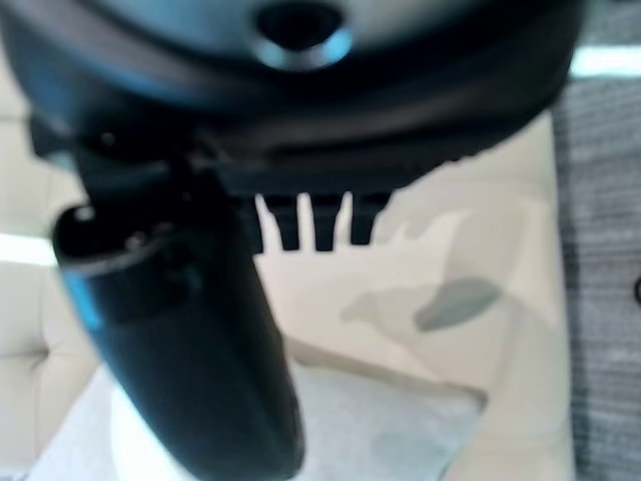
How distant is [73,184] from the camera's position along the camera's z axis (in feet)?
1.711

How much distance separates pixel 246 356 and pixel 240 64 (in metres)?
0.061

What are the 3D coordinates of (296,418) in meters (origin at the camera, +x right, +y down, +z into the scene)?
(-0.007, 0.050, 0.091)

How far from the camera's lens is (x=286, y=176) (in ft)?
0.211

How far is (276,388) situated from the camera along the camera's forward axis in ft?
0.271

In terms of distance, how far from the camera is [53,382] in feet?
1.617

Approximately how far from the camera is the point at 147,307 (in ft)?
0.195

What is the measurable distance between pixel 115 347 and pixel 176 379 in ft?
0.047

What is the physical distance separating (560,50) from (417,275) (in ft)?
0.630

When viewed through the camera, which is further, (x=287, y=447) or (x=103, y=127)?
(x=287, y=447)

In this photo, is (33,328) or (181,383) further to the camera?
(33,328)

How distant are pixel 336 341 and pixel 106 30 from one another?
0.873ft

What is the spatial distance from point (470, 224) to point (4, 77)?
0.749 metres

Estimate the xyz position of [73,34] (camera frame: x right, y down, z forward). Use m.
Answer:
(-0.035, -0.031, 0.042)

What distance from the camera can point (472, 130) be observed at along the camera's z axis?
58mm

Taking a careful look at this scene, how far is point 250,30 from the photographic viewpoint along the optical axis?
0.046m

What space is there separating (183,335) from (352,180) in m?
0.049

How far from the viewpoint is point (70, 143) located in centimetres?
5.5

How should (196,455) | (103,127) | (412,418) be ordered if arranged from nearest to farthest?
(103,127) → (196,455) → (412,418)

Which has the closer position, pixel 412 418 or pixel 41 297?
pixel 412 418

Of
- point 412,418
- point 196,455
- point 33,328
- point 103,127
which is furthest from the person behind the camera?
point 33,328

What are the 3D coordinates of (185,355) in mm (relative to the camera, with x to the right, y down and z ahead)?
(-29, 23, 66)

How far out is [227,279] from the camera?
67 mm
